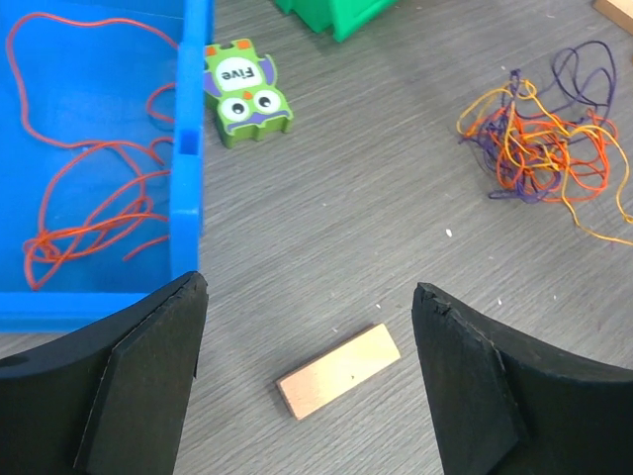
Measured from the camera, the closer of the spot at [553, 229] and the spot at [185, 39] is the spot at [185, 39].
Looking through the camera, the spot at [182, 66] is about 18 cm away.
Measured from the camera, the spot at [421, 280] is 30 cm away.
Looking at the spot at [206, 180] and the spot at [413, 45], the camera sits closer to the spot at [206, 180].
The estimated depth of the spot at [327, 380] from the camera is 25 cm.
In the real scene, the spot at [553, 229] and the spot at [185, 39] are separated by 30 cm, point to point.
